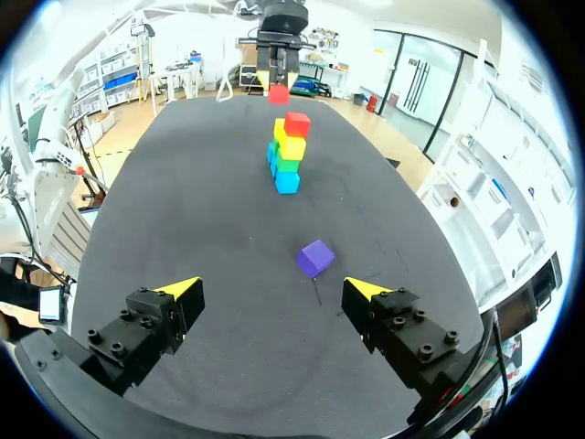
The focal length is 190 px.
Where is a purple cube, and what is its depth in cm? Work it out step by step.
Pixel: (314, 257)
Opposite edges: (303, 271), (327, 247)
Size in the image = √((327 − 303)² + (271 − 247)²) = 34 px
Physical size ≈ 4.0 cm
Depth = focal length × physical size / size in the image = 190 × 4.0 / 34 = 22.4 cm
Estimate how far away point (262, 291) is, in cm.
20.5
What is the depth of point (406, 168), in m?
2.117
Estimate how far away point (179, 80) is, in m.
2.820
